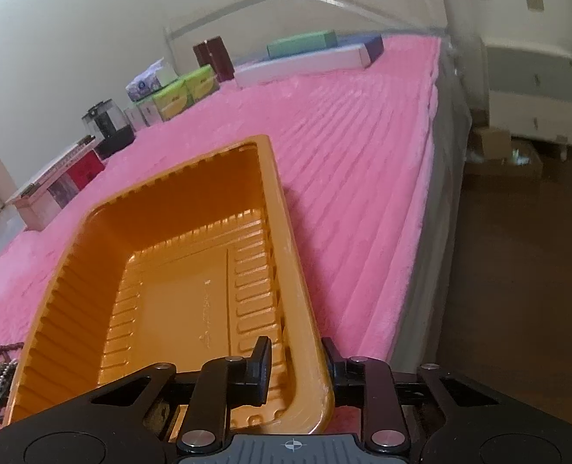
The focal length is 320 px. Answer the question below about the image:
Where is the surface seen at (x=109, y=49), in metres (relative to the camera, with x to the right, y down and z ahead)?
(-0.973, -1.051, 1.399)

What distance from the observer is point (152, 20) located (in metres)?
1.593

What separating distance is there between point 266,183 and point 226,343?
0.108 meters

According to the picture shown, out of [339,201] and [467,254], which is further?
[467,254]

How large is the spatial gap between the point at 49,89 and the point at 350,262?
65.87 inches

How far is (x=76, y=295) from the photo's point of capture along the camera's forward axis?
0.235 meters

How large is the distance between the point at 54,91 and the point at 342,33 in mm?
1405

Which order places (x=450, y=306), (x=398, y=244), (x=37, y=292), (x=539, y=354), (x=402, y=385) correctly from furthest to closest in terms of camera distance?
(x=450, y=306) → (x=539, y=354) → (x=37, y=292) → (x=398, y=244) → (x=402, y=385)

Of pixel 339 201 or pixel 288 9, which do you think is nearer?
pixel 339 201

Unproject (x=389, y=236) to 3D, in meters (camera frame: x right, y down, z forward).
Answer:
(0.077, 0.003, 0.233)

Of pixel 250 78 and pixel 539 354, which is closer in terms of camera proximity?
pixel 539 354

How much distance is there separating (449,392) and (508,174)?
1273mm

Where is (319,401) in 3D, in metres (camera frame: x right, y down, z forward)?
(0.010, 0.050, 0.086)

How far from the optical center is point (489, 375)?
1.832 feet

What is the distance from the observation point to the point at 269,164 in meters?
0.219

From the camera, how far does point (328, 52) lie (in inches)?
26.86

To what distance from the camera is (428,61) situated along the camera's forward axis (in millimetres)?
625

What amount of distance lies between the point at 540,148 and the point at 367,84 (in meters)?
1.085

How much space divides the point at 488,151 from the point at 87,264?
1.286 meters

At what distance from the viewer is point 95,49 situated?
1320 mm

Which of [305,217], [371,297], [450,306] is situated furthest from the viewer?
[450,306]

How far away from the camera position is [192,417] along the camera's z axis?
0.194ft

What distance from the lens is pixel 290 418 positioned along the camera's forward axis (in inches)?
3.34
